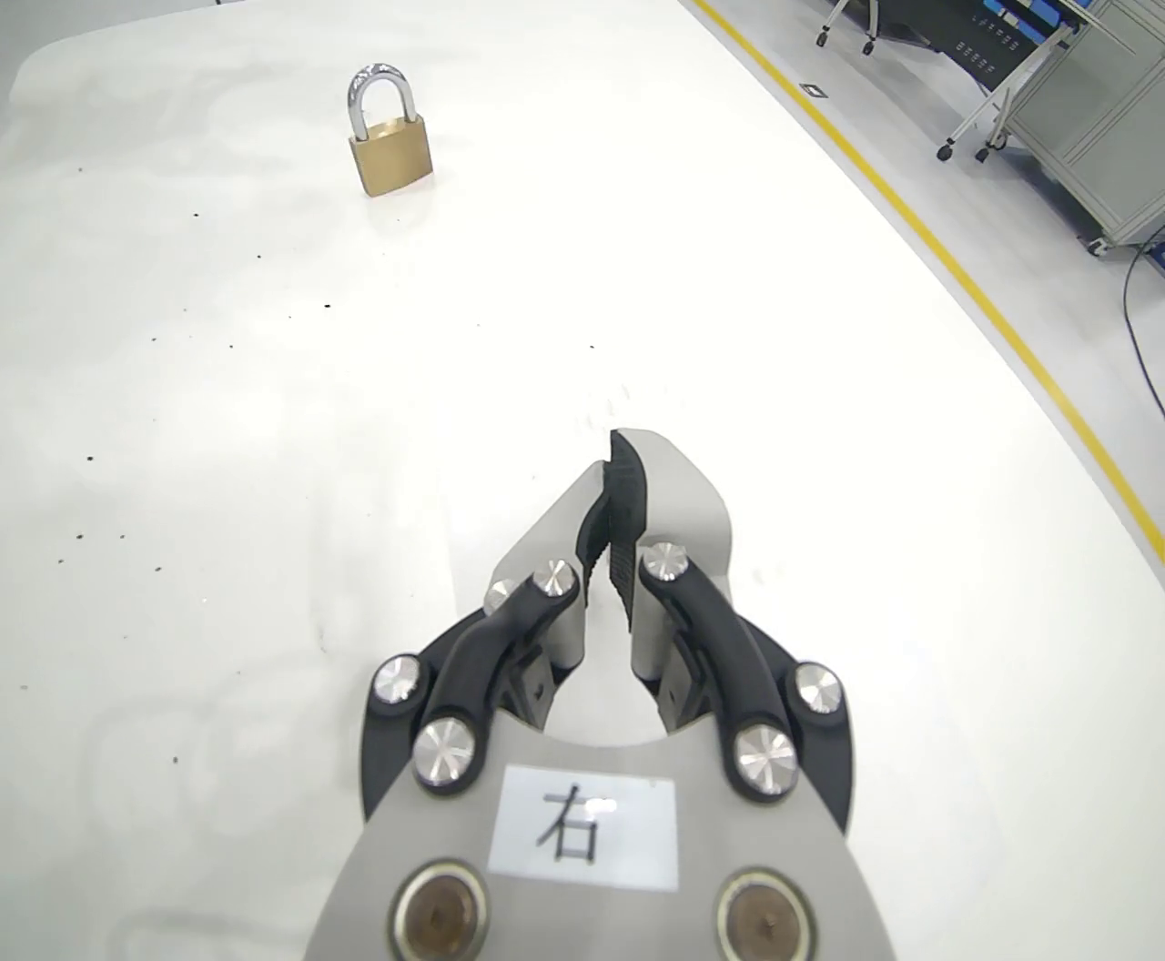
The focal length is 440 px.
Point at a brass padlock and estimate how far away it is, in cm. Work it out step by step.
Location: (391, 145)
Edge pixels: (348, 139), (420, 115)
Size in the image = sqrt((420 - 348)**2 + (139 - 115)**2) = 76 px
True size ~ 4.3 cm
Distance = focal length * true size / size in the image = 440 * 4.3 / 76 = 24.9 cm
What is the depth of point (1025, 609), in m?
0.206
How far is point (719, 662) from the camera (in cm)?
6.9
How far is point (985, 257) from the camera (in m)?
1.615
